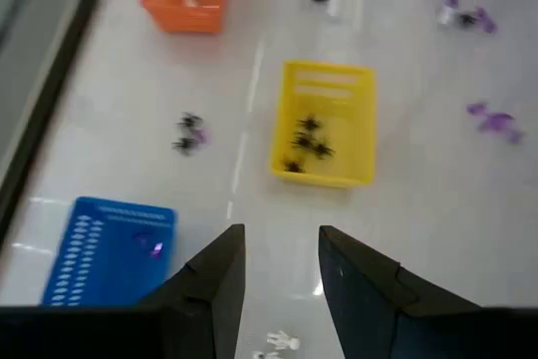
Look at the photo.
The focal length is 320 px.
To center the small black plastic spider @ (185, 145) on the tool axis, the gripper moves 10.1 cm to the left and 4.3 cm down.
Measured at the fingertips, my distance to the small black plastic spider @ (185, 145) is 33.8 cm.
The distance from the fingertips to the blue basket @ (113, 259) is 32.6 cm.
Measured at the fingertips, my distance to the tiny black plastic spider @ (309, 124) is 33.9 cm.
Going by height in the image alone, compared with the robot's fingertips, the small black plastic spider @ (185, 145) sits higher.
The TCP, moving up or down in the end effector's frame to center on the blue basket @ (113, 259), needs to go 15.7 cm down.
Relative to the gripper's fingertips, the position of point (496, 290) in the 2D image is lower.
